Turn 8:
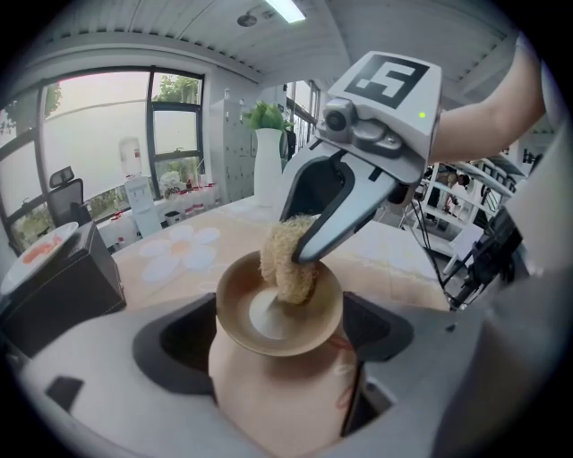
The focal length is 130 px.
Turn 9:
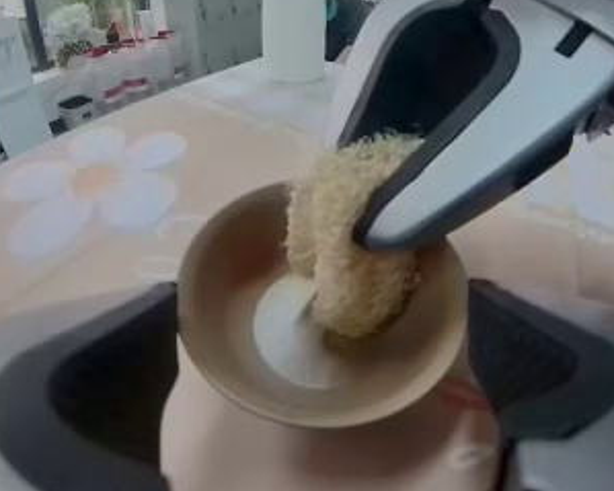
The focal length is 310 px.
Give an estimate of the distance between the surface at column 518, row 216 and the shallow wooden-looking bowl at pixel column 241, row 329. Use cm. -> Around 20.0 centimeters.
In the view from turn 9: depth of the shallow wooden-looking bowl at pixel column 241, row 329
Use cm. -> Somewhere near 15.0 centimeters.
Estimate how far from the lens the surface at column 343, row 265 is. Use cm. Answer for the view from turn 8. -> I'd say 20.7 centimeters.
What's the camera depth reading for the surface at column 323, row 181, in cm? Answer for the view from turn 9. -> Around 11.9 centimeters.
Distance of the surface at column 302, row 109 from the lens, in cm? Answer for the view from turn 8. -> Roughly 433.3 centimeters.
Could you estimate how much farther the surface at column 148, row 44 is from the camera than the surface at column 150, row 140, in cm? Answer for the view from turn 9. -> Around 148.7 centimeters, I think.
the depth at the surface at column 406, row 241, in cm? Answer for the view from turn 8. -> About 28.2 centimeters.
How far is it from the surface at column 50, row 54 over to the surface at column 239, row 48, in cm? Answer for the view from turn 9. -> The distance is about 143.7 centimeters.
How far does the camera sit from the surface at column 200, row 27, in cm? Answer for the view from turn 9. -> I'd estimate 172.2 centimeters.
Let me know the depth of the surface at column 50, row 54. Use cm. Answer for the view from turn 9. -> The depth is 157.9 centimeters.
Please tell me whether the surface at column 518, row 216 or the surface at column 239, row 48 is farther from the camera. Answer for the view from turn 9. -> I think the surface at column 239, row 48.
